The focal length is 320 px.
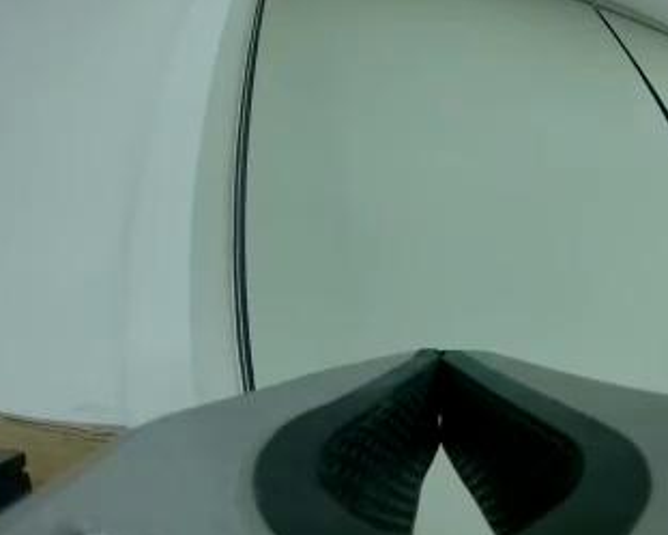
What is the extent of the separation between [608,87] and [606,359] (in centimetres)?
110.2

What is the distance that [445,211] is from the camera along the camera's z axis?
2.354ft

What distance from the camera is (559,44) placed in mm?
898

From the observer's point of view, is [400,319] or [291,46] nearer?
[400,319]

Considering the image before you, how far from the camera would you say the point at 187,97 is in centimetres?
52.6

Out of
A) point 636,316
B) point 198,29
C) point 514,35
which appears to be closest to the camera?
point 198,29

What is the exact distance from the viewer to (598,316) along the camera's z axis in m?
0.663

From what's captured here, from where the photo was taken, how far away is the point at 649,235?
2.353 ft

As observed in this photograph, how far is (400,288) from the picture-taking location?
0.678m

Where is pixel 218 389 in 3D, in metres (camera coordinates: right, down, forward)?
(-0.178, 0.186, 0.506)

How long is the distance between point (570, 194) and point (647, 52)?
1.401 m

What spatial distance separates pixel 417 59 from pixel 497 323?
79.3cm

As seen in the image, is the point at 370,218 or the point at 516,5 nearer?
the point at 370,218

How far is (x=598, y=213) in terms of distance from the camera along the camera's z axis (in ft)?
2.389

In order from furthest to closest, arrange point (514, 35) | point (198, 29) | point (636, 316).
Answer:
1. point (514, 35)
2. point (636, 316)
3. point (198, 29)

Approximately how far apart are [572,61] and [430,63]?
684 millimetres

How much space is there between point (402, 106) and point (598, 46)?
1164 mm

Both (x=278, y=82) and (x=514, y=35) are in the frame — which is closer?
(x=278, y=82)

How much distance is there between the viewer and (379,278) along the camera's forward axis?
68.3 cm

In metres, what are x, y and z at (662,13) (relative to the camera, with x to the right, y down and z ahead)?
(2.083, -1.626, 0.971)

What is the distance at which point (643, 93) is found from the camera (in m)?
0.873

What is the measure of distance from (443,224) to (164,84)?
2.111ft

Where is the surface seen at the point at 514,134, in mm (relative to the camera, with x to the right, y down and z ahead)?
(510, -379, 776)
